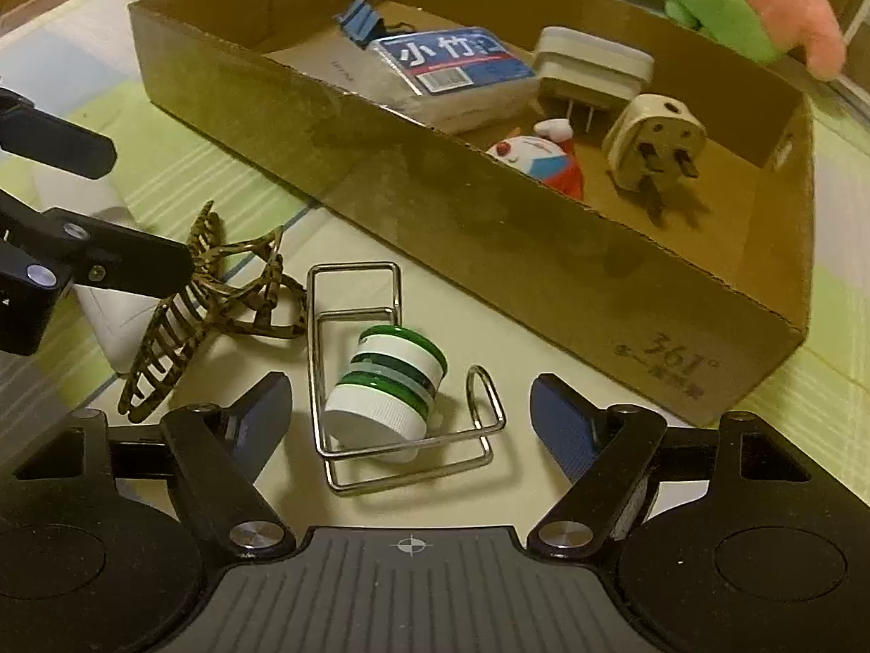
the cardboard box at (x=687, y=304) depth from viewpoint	14.5 centimeters.
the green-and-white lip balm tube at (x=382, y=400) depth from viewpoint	14.5 centimeters.
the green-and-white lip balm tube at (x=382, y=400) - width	2.9 centimeters.
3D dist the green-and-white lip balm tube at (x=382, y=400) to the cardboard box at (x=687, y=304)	9.6 centimeters.
